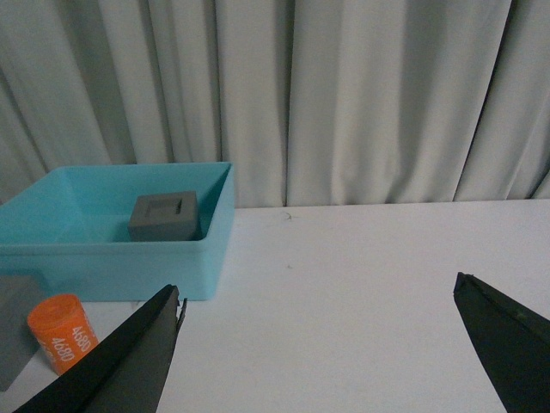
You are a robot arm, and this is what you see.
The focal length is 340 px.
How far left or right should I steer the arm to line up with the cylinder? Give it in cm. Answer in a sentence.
Taken left-right from the claw, the cylinder is located 22.2cm to the left.
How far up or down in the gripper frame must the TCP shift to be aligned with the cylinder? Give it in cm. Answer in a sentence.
The end-effector-frame vertical offset from the gripper line to the cylinder comes out to 20.4cm down.
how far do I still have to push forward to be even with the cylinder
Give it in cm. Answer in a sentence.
Moving straight along its axis, the tool tip reaches the level of the cylinder after 15.5cm.
